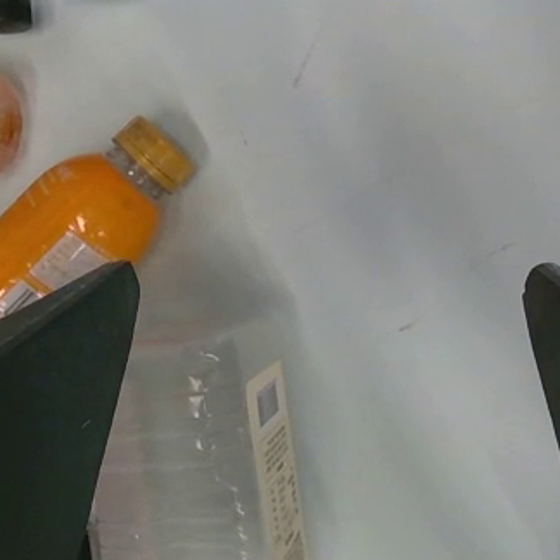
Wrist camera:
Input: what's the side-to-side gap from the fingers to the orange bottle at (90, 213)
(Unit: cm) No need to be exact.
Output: Should be 11 centimetres to the left.
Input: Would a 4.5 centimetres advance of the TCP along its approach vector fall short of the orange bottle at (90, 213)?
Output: yes
